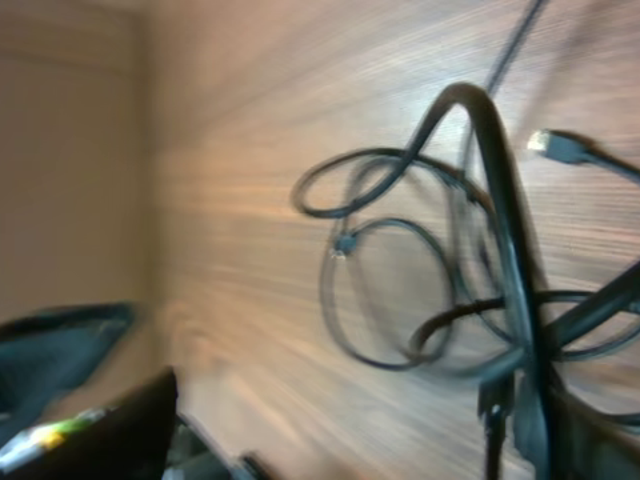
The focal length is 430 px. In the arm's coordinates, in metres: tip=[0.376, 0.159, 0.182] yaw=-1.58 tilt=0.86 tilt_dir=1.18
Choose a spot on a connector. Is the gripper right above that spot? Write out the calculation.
Connector: pixel (559, 146)
Going straight down, the gripper lands at: (626, 271)
Gap right in the picture ~ -0.036 m
Gap up in the picture ~ 0.066 m
Picture right, in the arm's axes = (cos(yaw), sin(yaw)) = (cos(-1.58), sin(-1.58)) = (-0.009, -1.000)
Picture up, in the arm's axes = (-sin(yaw), cos(yaw)) = (1.000, -0.009)
Move = gap right * picture right + gap up * picture up = -0.036 * (-0.009, -1.000) + 0.066 * (1.000, -0.009) = (0.066, 0.035) m
New position = tip + move = (0.376, 0.159) + (0.066, 0.035) = (0.442, 0.194) m
Length of the move = sqrt(0.066**2 + 0.035**2) = 0.075 m
Lined up (within 0.02 m)? 0.075 >= 0.02, so no
